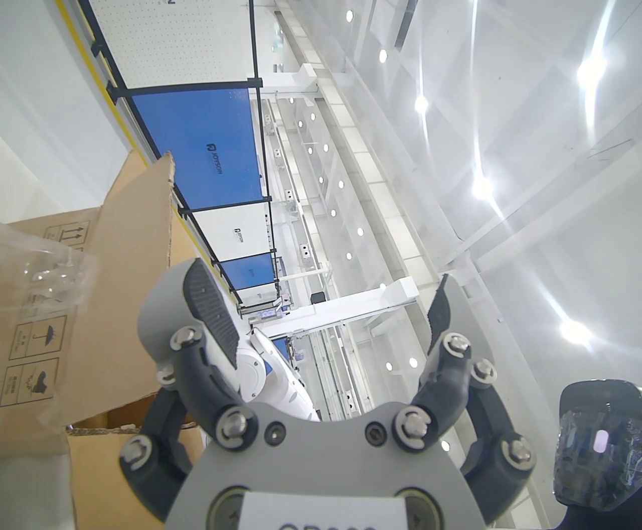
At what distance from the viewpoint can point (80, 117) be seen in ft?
4.467

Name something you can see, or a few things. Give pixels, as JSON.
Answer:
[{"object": "crumpled clear plastic bag", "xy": [45, 261]}]

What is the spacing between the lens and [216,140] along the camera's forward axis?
7.522 ft

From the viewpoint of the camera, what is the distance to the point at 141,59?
1593mm

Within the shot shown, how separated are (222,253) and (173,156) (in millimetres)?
1889

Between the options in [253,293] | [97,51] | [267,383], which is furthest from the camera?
[253,293]

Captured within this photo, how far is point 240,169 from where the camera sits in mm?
2674

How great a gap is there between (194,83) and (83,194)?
4.018ft

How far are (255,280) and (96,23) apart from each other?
13.958ft

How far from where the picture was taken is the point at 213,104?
78.98 inches

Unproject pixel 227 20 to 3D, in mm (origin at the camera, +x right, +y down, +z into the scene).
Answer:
(-705, -1703, 1552)

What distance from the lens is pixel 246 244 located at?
394.4cm

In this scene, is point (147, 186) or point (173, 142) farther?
point (173, 142)

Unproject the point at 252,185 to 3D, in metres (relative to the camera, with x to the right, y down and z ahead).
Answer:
(-0.923, -0.980, 2.924)

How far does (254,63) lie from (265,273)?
145.62 inches

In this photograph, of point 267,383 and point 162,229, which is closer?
point 162,229

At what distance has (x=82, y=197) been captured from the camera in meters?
1.310

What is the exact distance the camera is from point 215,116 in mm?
2097
